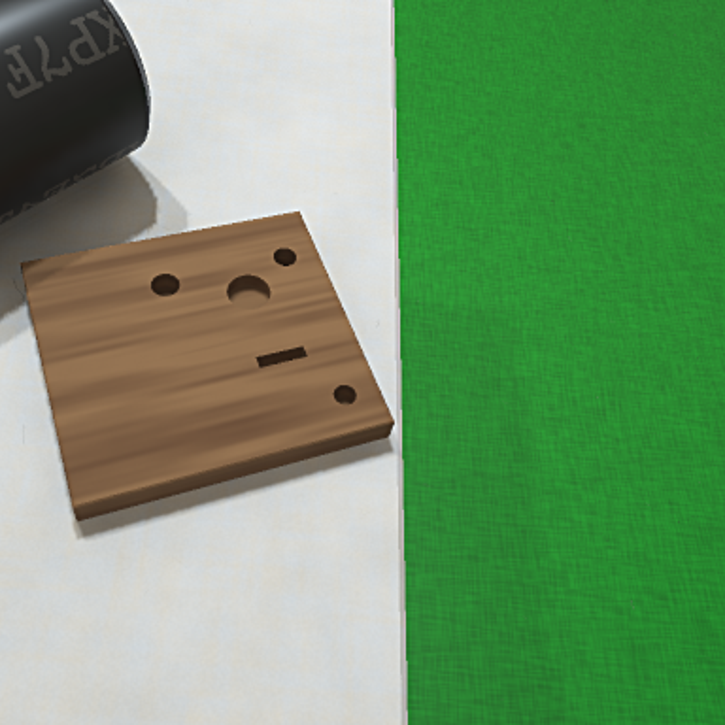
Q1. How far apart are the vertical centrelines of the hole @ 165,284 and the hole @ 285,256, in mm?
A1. 41

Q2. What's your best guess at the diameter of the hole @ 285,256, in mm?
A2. 8

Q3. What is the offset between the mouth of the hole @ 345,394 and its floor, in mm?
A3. 6

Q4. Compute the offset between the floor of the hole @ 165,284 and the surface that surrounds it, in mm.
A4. 7

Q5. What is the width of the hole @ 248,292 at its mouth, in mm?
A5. 14

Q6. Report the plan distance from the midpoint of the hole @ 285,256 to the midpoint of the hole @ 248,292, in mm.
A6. 19

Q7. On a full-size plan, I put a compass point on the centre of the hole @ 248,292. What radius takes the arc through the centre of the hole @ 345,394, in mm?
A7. 47

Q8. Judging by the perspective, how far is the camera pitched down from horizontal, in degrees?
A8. 56

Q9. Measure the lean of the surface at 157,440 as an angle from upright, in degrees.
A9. 90

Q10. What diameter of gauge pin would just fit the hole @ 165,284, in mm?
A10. 9

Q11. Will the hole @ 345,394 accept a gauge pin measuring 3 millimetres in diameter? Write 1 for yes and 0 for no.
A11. 1

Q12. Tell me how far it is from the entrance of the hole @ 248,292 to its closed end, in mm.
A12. 5

